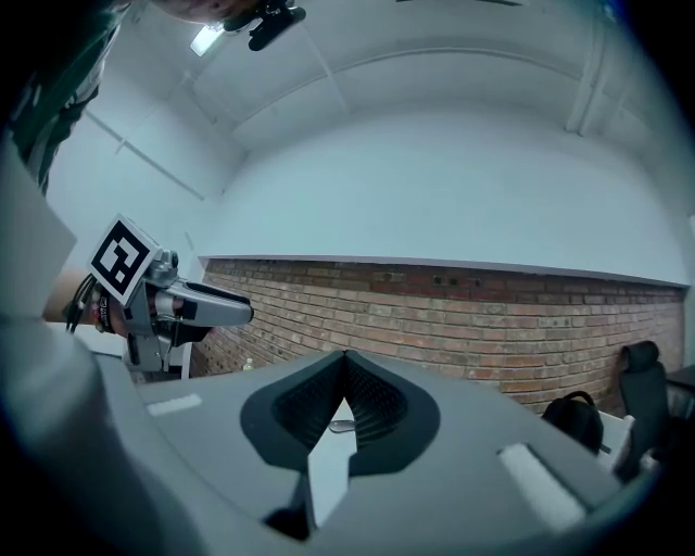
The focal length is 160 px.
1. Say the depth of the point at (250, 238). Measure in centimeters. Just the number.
115.3
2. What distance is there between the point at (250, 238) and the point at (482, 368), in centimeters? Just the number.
162.8
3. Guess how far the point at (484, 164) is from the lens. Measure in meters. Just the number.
0.651
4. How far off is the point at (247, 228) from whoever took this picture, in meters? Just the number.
1.222
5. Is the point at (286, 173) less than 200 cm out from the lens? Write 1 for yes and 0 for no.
1
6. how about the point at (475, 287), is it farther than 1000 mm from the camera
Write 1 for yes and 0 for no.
0
